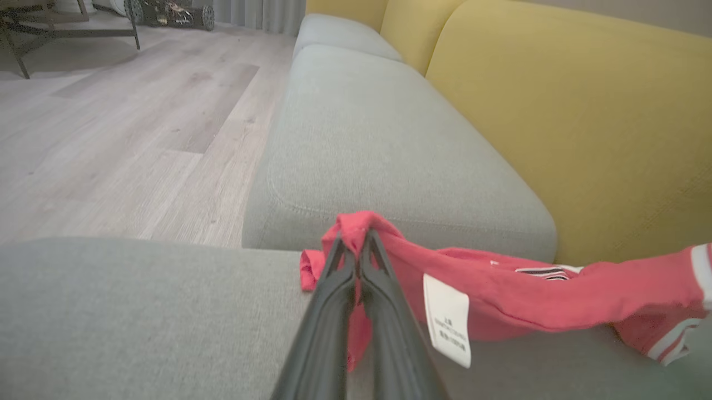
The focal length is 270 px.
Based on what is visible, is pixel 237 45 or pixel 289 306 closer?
pixel 289 306

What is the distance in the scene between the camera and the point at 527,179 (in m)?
0.63

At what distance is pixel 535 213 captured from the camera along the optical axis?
49.3 centimetres

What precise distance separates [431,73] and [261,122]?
0.82m

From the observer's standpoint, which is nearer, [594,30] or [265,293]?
[265,293]

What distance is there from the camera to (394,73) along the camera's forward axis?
985 millimetres

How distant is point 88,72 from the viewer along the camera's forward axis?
50.51 inches

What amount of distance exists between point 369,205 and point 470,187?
20.0cm

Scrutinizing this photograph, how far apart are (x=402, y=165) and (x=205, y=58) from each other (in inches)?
77.23

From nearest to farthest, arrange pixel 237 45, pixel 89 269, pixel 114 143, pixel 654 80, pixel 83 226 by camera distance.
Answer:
pixel 89 269 < pixel 654 80 < pixel 83 226 < pixel 114 143 < pixel 237 45

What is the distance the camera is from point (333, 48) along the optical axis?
1.12m

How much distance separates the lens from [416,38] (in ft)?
4.57

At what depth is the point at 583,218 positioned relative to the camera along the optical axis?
0.50 meters

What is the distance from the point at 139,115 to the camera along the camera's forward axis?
108.3cm

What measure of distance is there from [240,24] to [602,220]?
11.654 feet

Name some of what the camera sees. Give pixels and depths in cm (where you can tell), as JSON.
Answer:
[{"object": "white label", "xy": [448, 320]}, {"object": "grey sofa cushion", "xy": [139, 311], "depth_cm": 19.8}]

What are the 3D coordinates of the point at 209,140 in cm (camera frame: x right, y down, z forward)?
(-57.7, -28.4, 106.2)

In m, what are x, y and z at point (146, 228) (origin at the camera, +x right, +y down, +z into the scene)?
(-0.543, 0.041, 0.690)
